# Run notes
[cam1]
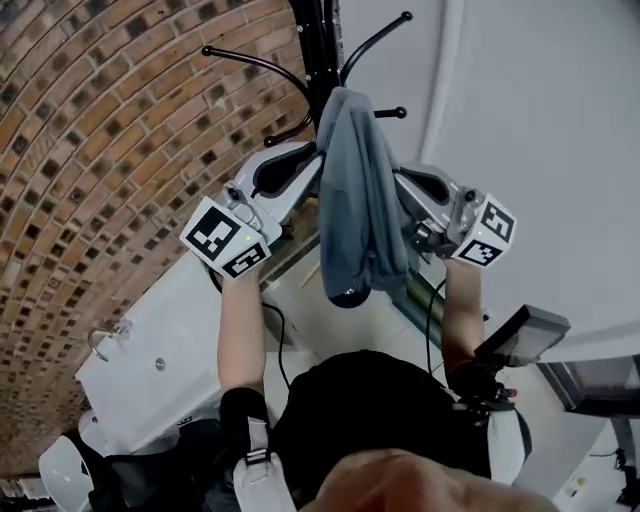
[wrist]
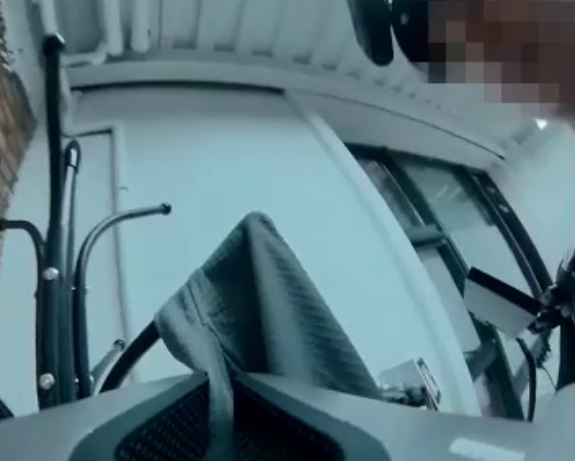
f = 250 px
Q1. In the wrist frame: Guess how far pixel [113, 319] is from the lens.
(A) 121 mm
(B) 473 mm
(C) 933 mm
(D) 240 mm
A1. (B) 473 mm

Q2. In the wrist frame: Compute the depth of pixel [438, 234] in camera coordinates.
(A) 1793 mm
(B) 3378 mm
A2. (A) 1793 mm

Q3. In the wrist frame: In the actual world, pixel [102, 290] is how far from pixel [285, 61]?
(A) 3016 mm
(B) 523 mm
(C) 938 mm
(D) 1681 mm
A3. (D) 1681 mm

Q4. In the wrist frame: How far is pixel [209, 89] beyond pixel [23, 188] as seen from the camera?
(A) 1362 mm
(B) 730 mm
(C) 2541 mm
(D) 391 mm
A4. (B) 730 mm

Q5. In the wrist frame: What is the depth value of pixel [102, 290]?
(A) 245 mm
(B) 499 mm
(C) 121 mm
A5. (B) 499 mm

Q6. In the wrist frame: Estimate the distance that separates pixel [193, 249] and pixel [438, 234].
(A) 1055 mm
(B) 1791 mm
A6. (B) 1791 mm

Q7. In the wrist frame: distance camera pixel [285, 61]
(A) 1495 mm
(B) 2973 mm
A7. (A) 1495 mm

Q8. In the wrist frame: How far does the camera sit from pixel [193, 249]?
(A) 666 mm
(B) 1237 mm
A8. (A) 666 mm

